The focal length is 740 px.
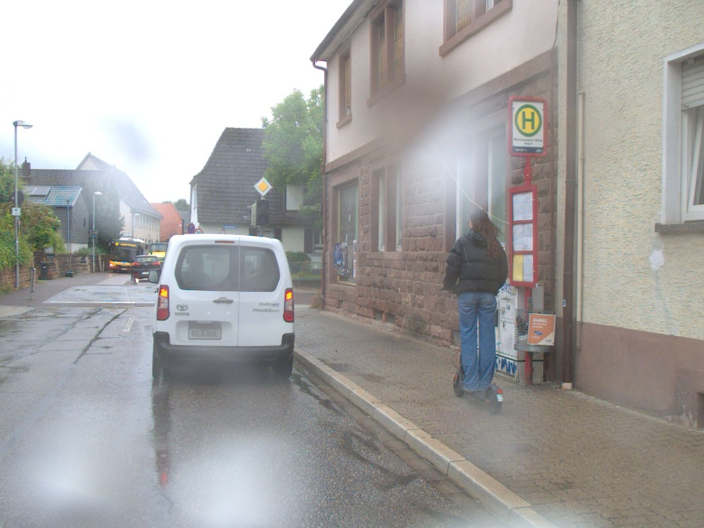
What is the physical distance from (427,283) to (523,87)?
4.05 m

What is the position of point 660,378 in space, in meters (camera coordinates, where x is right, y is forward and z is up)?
(2.78, 6.73, -0.98)

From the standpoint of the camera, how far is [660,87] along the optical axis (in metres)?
6.73

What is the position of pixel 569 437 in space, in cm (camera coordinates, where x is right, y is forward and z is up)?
(178, 610, -135)

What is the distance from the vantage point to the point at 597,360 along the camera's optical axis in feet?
25.1

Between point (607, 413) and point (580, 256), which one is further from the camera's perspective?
point (580, 256)

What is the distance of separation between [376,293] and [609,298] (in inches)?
322

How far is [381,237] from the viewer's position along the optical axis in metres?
15.7

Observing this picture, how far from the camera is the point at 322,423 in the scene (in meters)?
8.88

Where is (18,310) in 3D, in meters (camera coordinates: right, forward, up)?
(-9.58, 21.01, -1.28)

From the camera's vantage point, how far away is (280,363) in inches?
353

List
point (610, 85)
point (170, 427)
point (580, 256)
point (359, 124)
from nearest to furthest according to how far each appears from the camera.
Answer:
1. point (610, 85)
2. point (580, 256)
3. point (170, 427)
4. point (359, 124)

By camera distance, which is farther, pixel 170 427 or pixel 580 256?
pixel 170 427

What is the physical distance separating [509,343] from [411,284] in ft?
19.9

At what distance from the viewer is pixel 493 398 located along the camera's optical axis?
683cm

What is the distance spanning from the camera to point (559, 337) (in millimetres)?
8067

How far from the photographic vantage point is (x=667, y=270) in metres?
6.65

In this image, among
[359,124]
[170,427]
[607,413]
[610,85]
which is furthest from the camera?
[359,124]

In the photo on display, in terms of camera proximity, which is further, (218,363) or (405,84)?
(405,84)

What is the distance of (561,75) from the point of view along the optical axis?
838cm

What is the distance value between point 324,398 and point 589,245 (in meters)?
3.35

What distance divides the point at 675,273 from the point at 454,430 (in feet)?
7.64

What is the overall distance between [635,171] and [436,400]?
2869 mm
